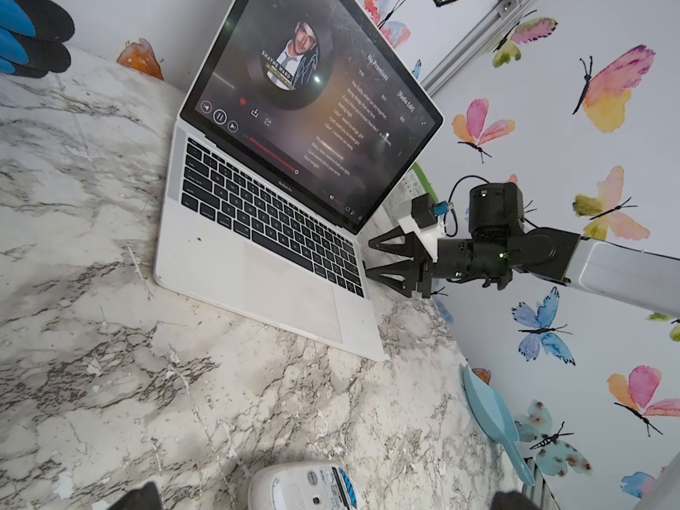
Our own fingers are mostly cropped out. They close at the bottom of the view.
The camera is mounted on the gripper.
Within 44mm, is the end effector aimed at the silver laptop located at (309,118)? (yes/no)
no
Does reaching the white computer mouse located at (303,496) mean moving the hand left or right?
left
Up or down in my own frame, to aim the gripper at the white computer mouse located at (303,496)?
down
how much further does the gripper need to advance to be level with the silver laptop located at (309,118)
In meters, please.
about 0.423m
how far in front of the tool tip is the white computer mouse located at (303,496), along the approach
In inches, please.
about 4.4in
